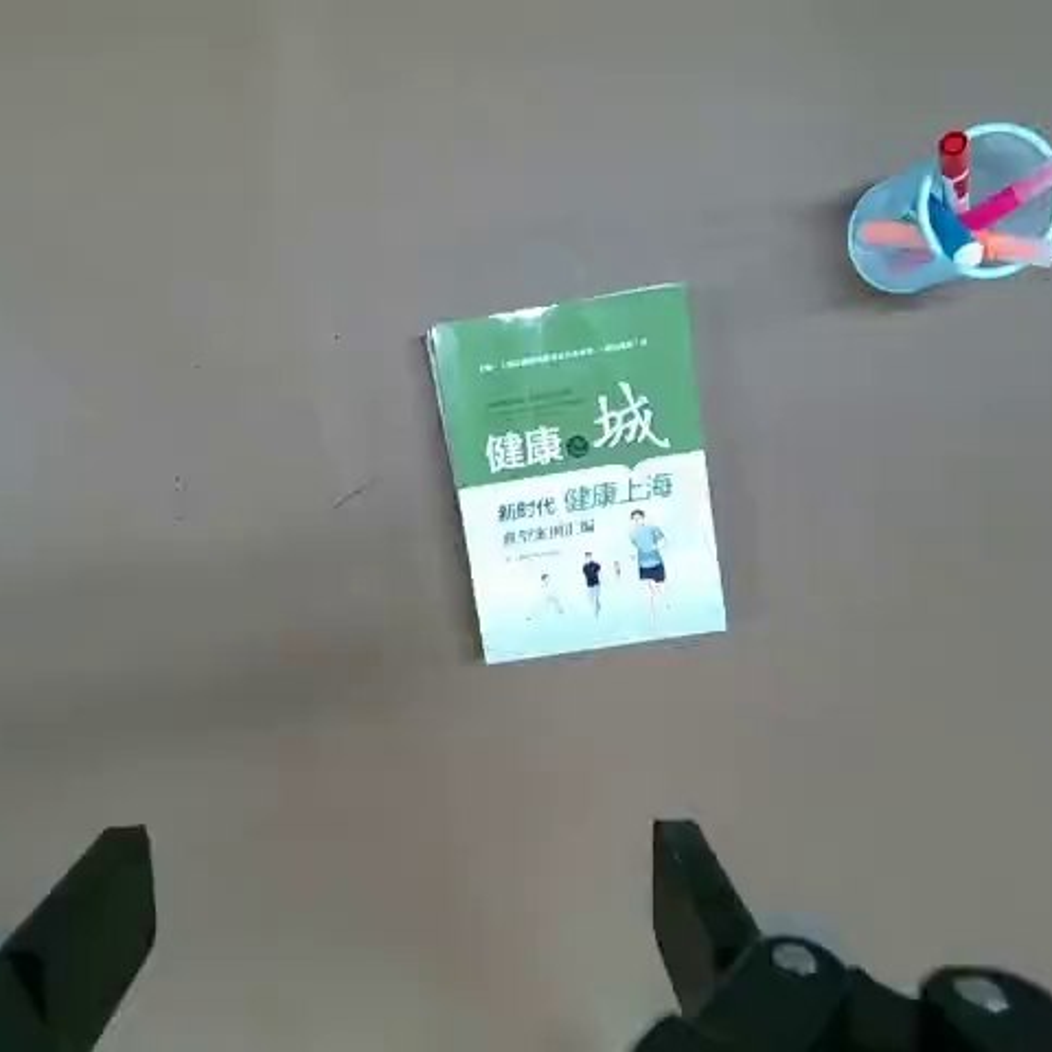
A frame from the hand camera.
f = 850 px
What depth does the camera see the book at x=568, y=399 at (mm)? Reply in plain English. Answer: From the lens, the book at x=568, y=399 is about 578 mm away.
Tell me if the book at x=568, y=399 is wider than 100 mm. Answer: Yep
